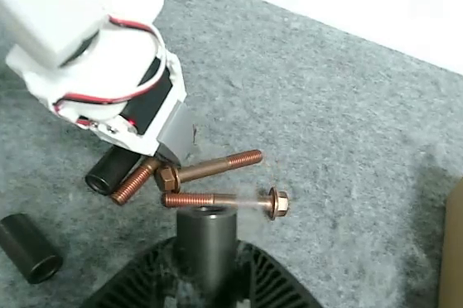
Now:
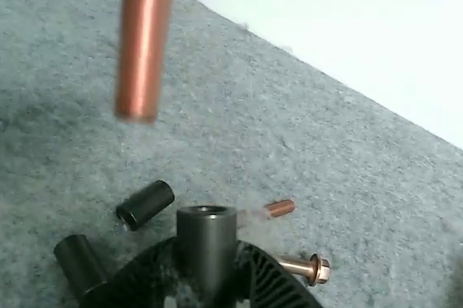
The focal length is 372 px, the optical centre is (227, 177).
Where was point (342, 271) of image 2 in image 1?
[303, 200]
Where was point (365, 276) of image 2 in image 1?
[326, 201]
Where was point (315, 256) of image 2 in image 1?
[272, 189]
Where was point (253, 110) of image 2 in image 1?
[193, 54]
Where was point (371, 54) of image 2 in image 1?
out of view
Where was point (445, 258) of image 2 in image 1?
[406, 170]
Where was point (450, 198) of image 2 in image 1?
[408, 109]
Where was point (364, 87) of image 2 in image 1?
[310, 10]
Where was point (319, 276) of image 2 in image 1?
[277, 208]
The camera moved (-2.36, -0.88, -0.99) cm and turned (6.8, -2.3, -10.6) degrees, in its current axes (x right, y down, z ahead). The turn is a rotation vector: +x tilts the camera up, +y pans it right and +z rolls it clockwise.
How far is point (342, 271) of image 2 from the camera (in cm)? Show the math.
In image 1: (303, 200)
Lens distortion: small
Corrected for the turn = (303, 200) rotated by (-6.8, 2.3, 10.6) degrees = (310, 260)
Parallax in x = 310 - 342 = -32 px
Pixels from centre = 310 - 227 = 83 px
Depth = (focal length * move right - pixels from centre * move ahead) / parallax = (372 * (-2.36) - 83 * (-0.99)) / (-32) = (-877.92 - (-82.17)) / (-32) = -795.75 / (-32) = 24.9 cm
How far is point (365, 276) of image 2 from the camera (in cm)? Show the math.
In image 1: (326, 201)
Lens distortion: small
Corrected for the turn = (326, 201) rotated by (-6.8, 2.3, 10.6) degrees = (334, 266)
Parallax in x = 334 - 365 = -31 px
Pixels from centre = 334 - 227 = 107 px
Depth = (focal length * move right - pixels from centre * move ahead) / parallax = (372 * (-2.36) - 107 * (-0.99)) / (-31) = (-877.92 - (-105.93)) / (-31) = -771.99 / (-31) = 24.9 cm
